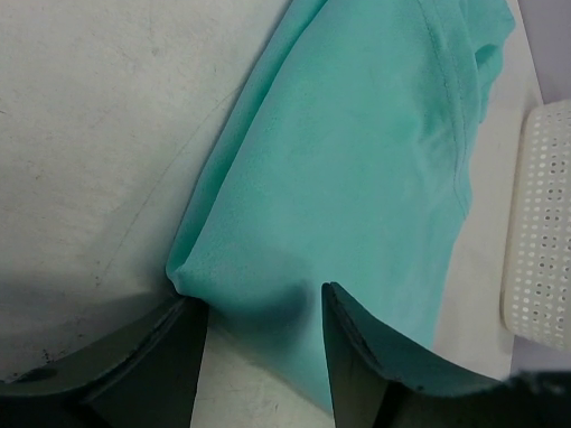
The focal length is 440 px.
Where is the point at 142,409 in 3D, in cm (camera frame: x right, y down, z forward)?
(-2.7, 3.7, 8.1)

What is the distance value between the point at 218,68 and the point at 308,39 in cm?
4.1

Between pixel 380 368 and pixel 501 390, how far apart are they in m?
0.040

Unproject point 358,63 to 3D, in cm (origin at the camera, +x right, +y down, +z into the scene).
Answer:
(3.2, -6.5, 19.6)

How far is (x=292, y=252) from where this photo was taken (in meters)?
0.169

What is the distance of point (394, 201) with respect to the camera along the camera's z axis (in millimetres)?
237

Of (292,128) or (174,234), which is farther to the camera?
(292,128)

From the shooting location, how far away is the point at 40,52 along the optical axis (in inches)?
4.24

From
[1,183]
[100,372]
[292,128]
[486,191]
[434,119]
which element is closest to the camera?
[100,372]

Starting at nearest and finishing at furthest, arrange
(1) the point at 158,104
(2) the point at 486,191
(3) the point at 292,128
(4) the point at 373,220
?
(1) the point at 158,104, (3) the point at 292,128, (4) the point at 373,220, (2) the point at 486,191

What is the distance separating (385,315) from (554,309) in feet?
1.221

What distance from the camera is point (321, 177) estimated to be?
0.602 feet

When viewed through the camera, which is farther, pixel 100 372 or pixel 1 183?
pixel 1 183

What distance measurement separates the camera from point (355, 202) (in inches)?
8.10

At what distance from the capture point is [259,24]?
17.0 cm

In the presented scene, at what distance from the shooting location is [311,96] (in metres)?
0.174

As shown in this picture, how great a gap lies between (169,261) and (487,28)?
1.015 ft

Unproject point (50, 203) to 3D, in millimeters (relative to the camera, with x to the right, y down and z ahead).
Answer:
(-60, -3, 111)

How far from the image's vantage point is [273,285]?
160mm

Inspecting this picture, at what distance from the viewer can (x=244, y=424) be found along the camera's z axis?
0.571 ft

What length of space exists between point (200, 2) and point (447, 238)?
0.753 ft

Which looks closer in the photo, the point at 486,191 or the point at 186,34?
the point at 186,34

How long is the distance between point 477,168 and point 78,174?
1.293 ft
